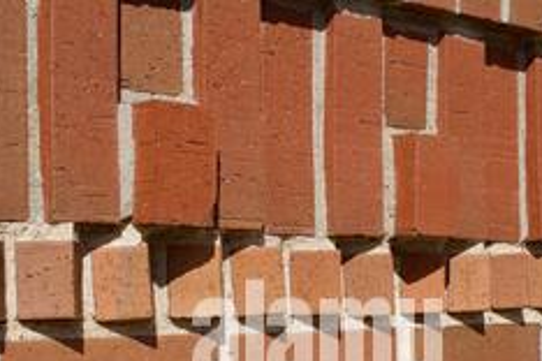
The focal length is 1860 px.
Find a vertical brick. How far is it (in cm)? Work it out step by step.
Position in the image: (353, 126)
Edges: (350, 15), (355, 234)
Span in the image = sqrt((355 - 350)^2 + (234 - 15)^2) = 219 px
True span: about 18.5 cm
Depth = focal length * true span / span in the image = 1860 * 18.5 / 219 = 157.1 cm
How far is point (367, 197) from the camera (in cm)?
157.7
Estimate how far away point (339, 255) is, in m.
1.565
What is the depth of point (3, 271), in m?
1.351
